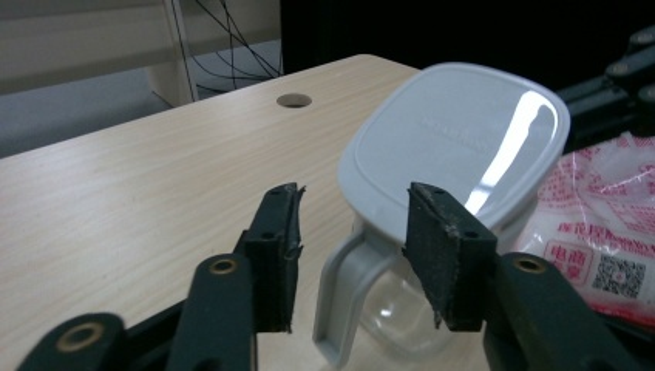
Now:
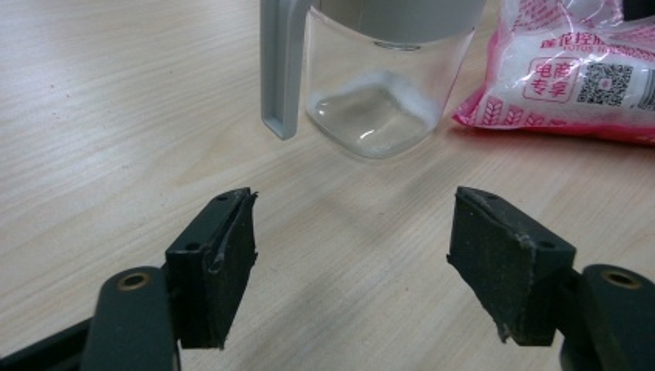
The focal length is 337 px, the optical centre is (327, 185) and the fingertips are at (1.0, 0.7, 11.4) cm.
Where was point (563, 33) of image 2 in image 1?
[577, 221]
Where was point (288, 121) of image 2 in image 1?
[343, 352]
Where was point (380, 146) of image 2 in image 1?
[420, 344]
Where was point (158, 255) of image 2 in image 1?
out of view
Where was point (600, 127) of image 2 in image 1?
[619, 313]
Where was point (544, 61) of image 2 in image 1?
[560, 244]
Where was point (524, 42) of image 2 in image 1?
[544, 219]
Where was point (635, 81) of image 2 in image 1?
[649, 279]
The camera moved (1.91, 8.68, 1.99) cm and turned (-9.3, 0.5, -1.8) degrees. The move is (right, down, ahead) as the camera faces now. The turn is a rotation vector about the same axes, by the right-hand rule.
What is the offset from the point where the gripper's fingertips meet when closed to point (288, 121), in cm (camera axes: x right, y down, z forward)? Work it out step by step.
In image 1: (343, 352)
Lens distortion: small
Corrected for the turn = (343, 352) rotated by (9.3, -0.5, 1.8) degrees = (335, 289)
Parallax in y = 289 - 121 = 168 px
Pixels from centre = 289 - 185 = 104 px
Depth = (focal length * move down - pixels from centre * move ahead) / parallax = (337 * 8.68 - 104 * 1.99) / 168 = (2925.16 - 206.96) / 168 = 2718.2 / 168 = 16.2 cm
Right of the camera = (x - centre x) * depth / focal length = (288 - 327) * 16.2 / 337 = -1.9 cm
Down from the camera = (y - centre y) * depth / focal length = (121 - 185) * 16.2 / 337 = -3.1 cm
Offset = (right, down, depth) - fingertips = (-1.9, -3.1, 16.2) - (1.0, 0.7, 11.4) = (-2.9, -3.8, 4.8) cm
Between the fingers? no
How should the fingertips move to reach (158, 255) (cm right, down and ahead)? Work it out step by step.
In image 1: out of view, so can't triangulate
Depth by eye ~ 13.9 cm
Right of the camera = (x - centre x) * depth / focal length = (158 - 327) * 13.9 / 337 = -7.0 cm
Down from the camera = (y - centre y) * depth / focal length = (255 - 185) * 13.9 / 337 = 2.9 cm
Offset = (right, down, depth) - fingertips = (-7.0, 2.9, 13.9) - (1.0, 0.7, 11.4) = (-8.0, 2.2, 2.5) cm
Between the fingers? no
